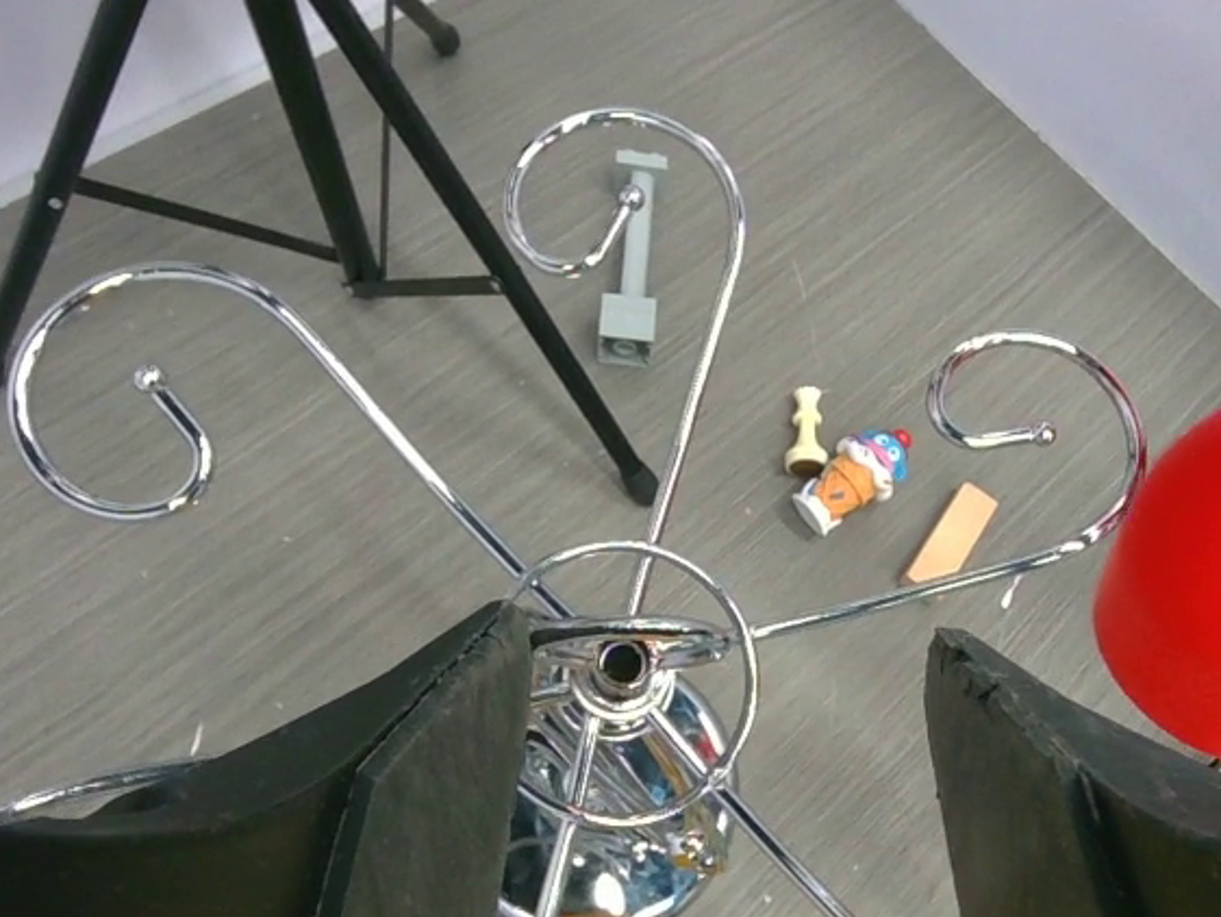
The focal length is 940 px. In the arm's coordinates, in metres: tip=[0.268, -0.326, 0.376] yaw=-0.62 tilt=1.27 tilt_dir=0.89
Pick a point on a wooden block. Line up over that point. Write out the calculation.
Wooden block: at (952, 537)
Going straight down, the gripper lands at: (616, 825)
Offset right in the picture ≈ 0.188 m
Offset up in the picture ≈ 0.162 m
Picture right, in the arm's axes = (cos(yaw), sin(yaw)) = (cos(-0.62), sin(-0.62)) = (0.814, -0.581)
Picture up, in the arm's axes = (-sin(yaw), cos(yaw)) = (0.581, 0.814)
Move = offset right × picture right + offset up × picture up = 0.188 × (0.814, -0.581) + 0.162 × (0.581, 0.814) = (0.247, 0.023) m
New position = tip + move = (0.268, -0.326) + (0.247, 0.023) = (0.515, -0.303) m
Distance to move = √(0.247² + 0.023²) = 0.248 m
Lined up to begin with (within 0.02 m)? 0.248 ≥ 0.02, so no
